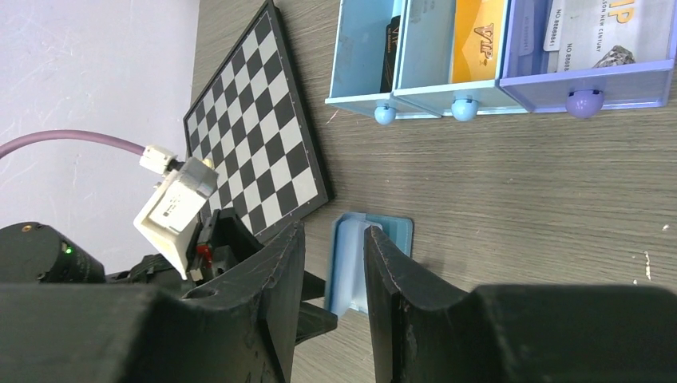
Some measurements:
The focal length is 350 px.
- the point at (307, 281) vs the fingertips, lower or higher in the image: Lower.
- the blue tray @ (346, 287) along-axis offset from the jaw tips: 2 inches.
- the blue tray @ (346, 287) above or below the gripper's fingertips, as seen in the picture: Below.
